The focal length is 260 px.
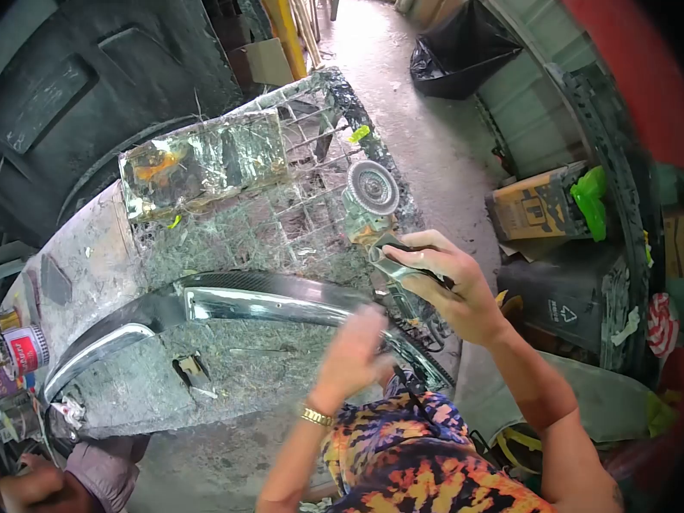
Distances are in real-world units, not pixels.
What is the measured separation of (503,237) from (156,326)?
166.2 centimetres

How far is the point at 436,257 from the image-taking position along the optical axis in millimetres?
225

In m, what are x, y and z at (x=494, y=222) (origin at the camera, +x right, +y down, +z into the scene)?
(0.941, -0.211, 1.413)

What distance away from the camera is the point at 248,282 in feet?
1.47

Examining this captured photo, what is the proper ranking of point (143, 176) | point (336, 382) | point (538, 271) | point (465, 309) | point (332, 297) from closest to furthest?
point (465, 309), point (143, 176), point (336, 382), point (332, 297), point (538, 271)

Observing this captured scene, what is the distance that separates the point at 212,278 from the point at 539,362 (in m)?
0.53

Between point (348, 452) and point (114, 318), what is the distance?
2.087ft

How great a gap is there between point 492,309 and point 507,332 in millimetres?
33

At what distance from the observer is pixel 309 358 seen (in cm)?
48.1

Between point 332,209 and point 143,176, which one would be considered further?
point 332,209

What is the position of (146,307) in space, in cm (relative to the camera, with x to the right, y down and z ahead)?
(-41.7, 10.7, 44.1)

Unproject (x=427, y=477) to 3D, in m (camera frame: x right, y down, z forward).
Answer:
(0.114, 0.276, 0.231)

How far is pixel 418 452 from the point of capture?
0.32 metres

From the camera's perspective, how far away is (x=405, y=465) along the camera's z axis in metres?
0.29

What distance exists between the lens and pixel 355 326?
42.3 cm

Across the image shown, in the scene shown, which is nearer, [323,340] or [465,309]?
[465,309]

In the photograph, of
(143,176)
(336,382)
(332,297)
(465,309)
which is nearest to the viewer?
(465,309)

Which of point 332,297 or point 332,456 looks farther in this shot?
point 332,456

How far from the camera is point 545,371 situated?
0.21 metres

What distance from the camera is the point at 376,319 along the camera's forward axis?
42.6cm

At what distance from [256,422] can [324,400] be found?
4.182 ft

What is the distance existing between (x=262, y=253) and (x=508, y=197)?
1336 mm

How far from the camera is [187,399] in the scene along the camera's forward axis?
0.47 m
